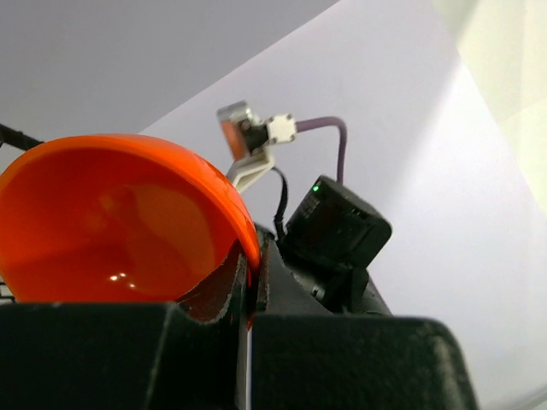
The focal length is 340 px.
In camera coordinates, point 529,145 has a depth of 761 mm.
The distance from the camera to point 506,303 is 744 mm.
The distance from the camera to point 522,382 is 755 mm.
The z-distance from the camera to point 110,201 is 171 mm.
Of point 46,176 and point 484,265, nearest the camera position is point 46,176.
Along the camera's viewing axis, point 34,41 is 426 mm out.
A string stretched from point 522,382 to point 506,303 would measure 187 mm.
